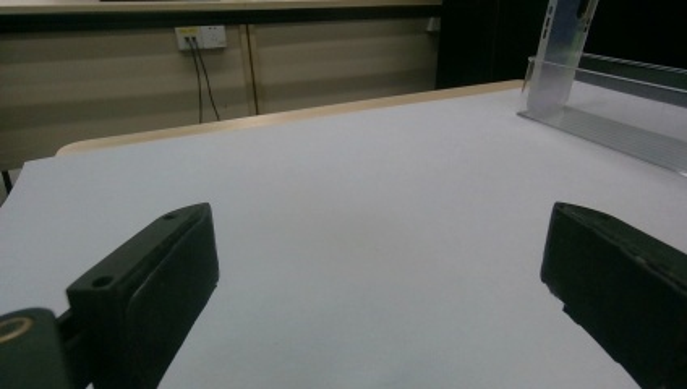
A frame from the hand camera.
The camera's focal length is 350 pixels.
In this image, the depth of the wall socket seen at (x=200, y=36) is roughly 1.28 m.
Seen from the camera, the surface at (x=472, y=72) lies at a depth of 1.39 m.
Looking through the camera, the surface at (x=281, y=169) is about 0.33 m away.
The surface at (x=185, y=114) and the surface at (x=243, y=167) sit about 1.22 m from each other.
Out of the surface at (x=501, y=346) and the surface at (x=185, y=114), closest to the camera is the surface at (x=501, y=346).
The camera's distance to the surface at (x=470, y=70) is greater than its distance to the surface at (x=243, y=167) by 1.06 m.
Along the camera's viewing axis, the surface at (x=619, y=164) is 0.35 m out.
